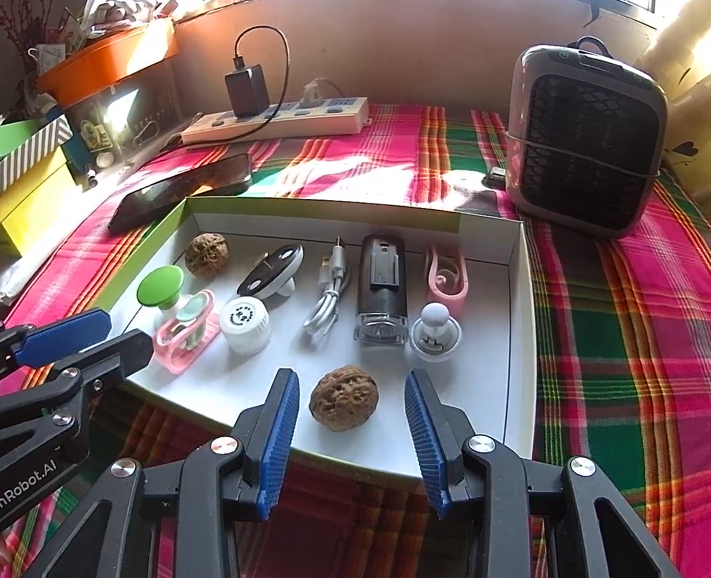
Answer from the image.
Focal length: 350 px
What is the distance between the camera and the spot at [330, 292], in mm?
194 millimetres

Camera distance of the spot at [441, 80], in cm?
42.9 centimetres

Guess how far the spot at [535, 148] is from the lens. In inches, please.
7.8 inches

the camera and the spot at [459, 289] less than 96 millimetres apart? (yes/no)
no

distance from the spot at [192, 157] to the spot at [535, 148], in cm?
39.6 centimetres

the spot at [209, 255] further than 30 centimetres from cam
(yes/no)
no

